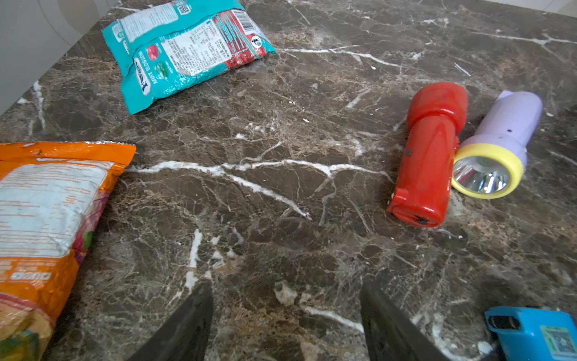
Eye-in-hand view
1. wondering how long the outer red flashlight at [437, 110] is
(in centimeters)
12.3 centimeters
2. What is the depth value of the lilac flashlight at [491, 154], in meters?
0.151 meters
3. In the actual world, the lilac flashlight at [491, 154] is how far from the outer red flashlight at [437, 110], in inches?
2.0 inches
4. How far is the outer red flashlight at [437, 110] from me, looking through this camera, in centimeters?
17.4 centimeters
